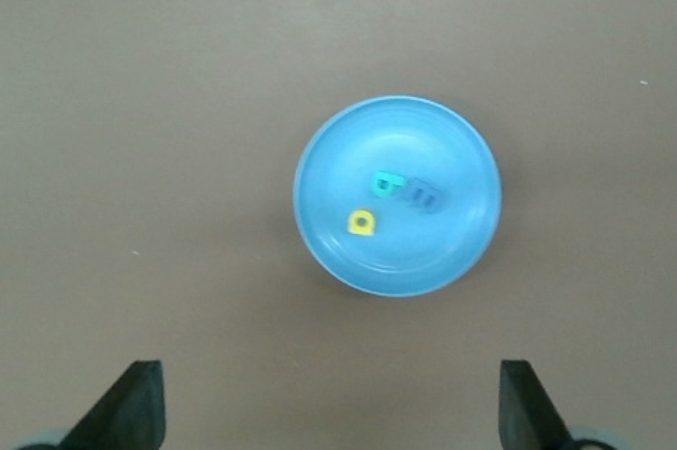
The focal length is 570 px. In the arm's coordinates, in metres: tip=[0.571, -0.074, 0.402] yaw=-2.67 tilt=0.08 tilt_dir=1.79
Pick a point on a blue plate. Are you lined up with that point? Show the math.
Blue plate: pixel (396, 184)
Where the gripper would land: (367, 155)
Gap right in the image ≈ 0.029 m
Gap up in the image ≈ -0.029 m
Image right, in the arm's axes = (cos(yaw), sin(yaw)) = (cos(-2.67), sin(-2.67)) = (-0.891, -0.454)
Image up, in the arm's axes = (-sin(yaw), cos(yaw)) = (0.454, -0.891)
Move = gap right × image right + gap up × image up = 0.029 × (-0.891, -0.454) + (-0.029) × (0.454, -0.891) = (-0.039, 0.013) m
Target = tip + move = (0.571, -0.074) + (-0.039, 0.013) = (0.532, -0.061) m
Length of the move = √((-0.039)² + 0.013²) = 0.041 m
Lined up (within 0.02 m)? 0.041 ≥ 0.02, so no
